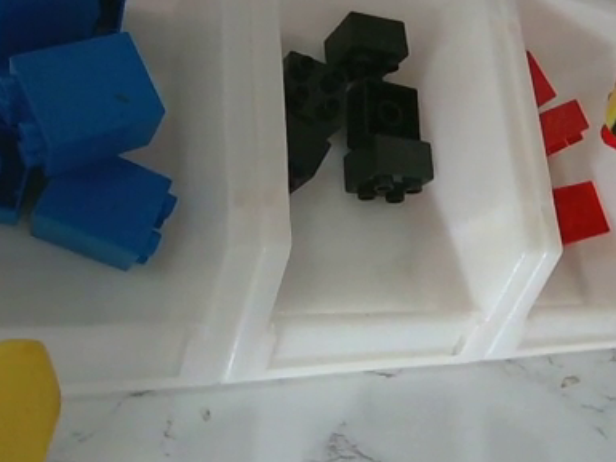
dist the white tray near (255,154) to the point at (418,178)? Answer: 10.6 centimetres
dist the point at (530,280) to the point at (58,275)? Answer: 18.8 centimetres
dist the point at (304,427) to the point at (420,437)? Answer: 5.9 centimetres
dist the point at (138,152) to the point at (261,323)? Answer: 9.6 centimetres
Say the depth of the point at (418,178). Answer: 29.0 centimetres
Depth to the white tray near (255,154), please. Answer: 21.0 centimetres
